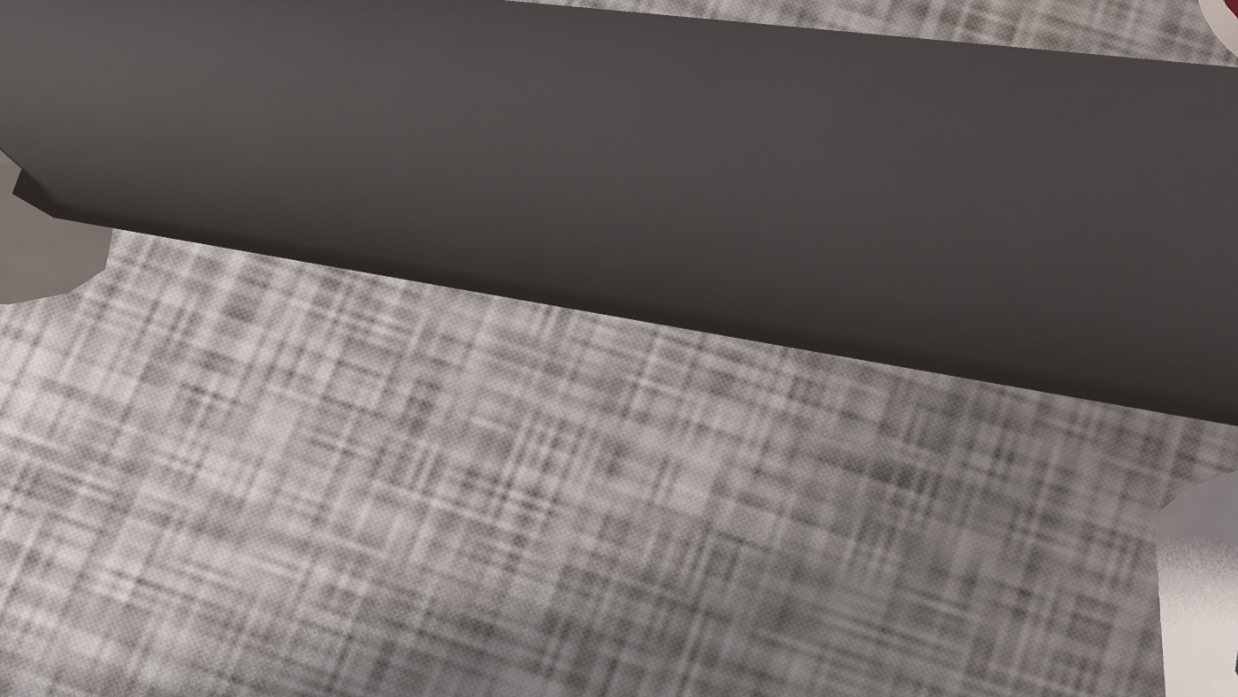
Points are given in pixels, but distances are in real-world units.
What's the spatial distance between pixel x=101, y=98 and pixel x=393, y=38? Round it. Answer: 7 cm
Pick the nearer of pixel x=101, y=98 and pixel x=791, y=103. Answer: Pixel x=791, y=103
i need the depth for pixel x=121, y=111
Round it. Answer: 49 cm
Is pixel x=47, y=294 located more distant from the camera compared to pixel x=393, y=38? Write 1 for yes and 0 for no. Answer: 1
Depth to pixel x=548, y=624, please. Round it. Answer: 68 cm
